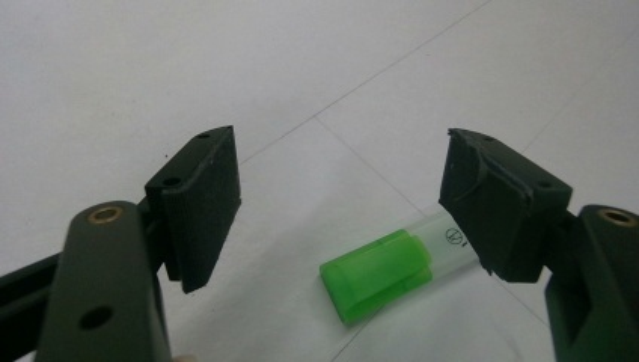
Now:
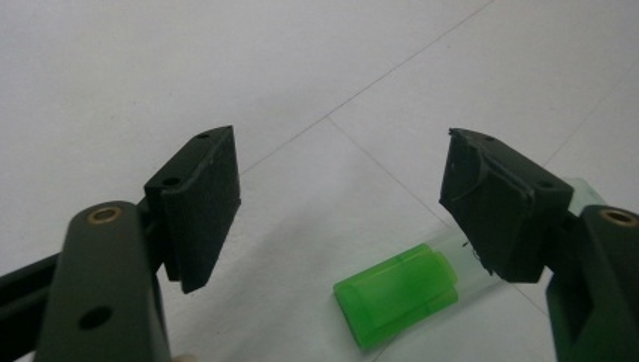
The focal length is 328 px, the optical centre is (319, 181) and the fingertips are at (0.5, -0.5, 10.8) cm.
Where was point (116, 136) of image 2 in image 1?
[117, 131]
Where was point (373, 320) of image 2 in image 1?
[355, 296]
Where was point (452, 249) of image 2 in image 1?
[428, 234]
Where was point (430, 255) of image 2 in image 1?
[407, 239]
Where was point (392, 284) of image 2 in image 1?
[373, 264]
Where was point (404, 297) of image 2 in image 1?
[384, 276]
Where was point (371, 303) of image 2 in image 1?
[354, 281]
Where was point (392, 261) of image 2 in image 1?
[373, 244]
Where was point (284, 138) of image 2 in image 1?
[275, 135]
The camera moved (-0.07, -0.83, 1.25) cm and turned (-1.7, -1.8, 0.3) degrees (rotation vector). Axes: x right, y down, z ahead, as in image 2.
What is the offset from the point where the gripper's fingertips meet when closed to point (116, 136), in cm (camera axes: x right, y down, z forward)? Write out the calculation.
Match in image 1: (117, 131)
Lens distortion: small
Corrected for the turn = (117, 131) rotated by (1.7, 1.8, -0.3) degrees = (130, 123)
Shift in x = 130 − 116 = 14 px
Pixels from centre = 130 − 319 = -189 px
Depth = (focal length × move right − pixels from centre × move ahead) / shift = (328 × (-0.07) − (-189) × 1.25) / 14 = (-22.96 − (-236.25)) / 14 = 213.29 / 14 = 15.2 cm
Right of the camera = (x − centre x) × depth / focal length = (116 − 319) × 15.2 / 328 = -9.4 cm
Down from the camera = (y − centre y) × depth / focal length = (136 − 181) × 15.2 / 328 = -2.1 cm
From the fingertips = (right, down, depth) − fingertips = (-9.4, -2.1, 15.2) − (0.5, -0.5, 10.8) = (-9.9, -1.6, 4.4) cm
If I closed now, would that point be between the fingertips? no
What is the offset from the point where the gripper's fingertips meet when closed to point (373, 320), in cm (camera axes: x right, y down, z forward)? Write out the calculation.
Match in image 1: (355, 296)
Lens distortion: small
Corrected for the turn = (355, 296) rotated by (1.7, 1.8, -0.3) degrees = (366, 285)
Shift in y = 285 − 320 = -35 px
Pixels from centre = 285 − 181 = 104 px
Depth = (focal length × move down − pixels from centre × move ahead) / shift = (328 × (-0.83) − 104 × 1.25) / (-35) = (-272.24 − 130) / (-35) = -402.24 / (-35) = 11.5 cm
Right of the camera = (x − centre x) × depth / focal length = (373 − 319) × 11.5 / 328 = 1.9 cm
Down from the camera = (y − centre y) × depth / focal length = (320 − 181) × 11.5 / 328 = 4.9 cm
From the fingertips = (right, down, depth) − fingertips = (1.9, 4.9, 11.5) − (0.5, -0.5, 10.8) = (1.4, 5.4, 0.7) cm
If I closed now, would that point be between the fingertips? no
